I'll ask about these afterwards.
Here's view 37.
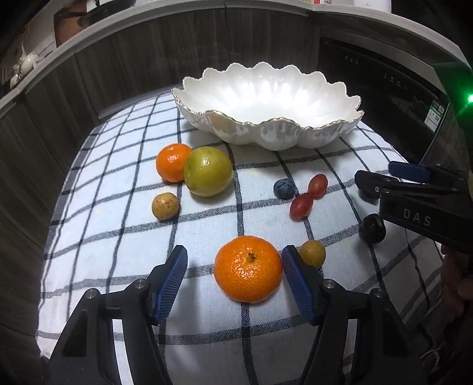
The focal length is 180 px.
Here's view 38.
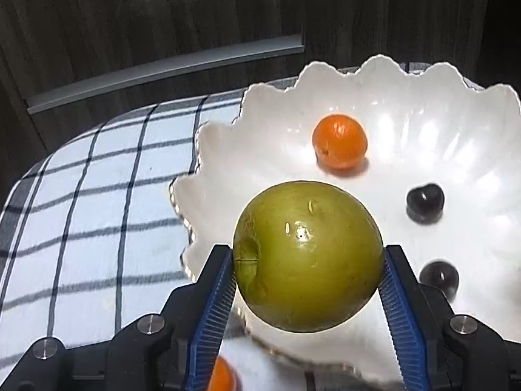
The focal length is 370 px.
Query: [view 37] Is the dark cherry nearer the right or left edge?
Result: right
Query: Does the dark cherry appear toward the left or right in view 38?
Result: right
